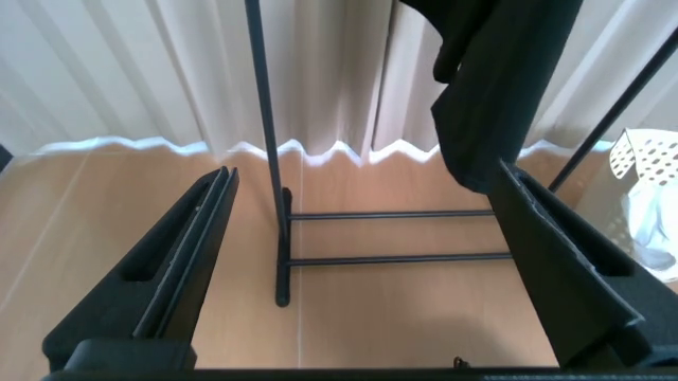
In this image, the depth of the spot at (289, 283) is roughly 104.2 cm.
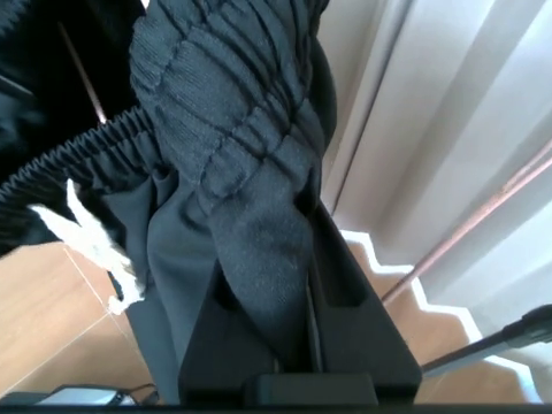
In this image, the depth of the spot at (501, 92) is roughly 69.9 cm.
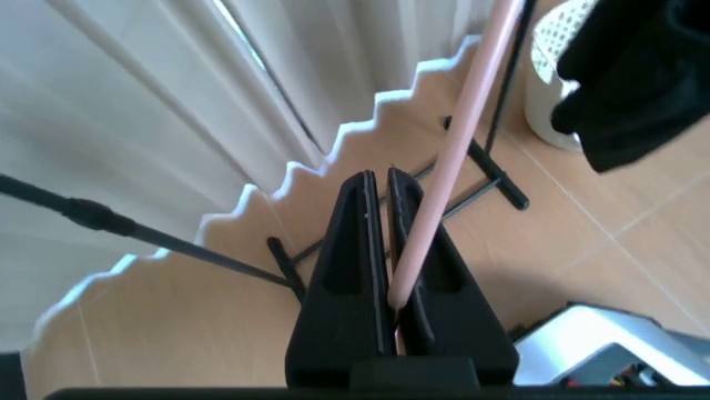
In this image, the depth of the spot at (292, 189) is roughly 136.6 cm.
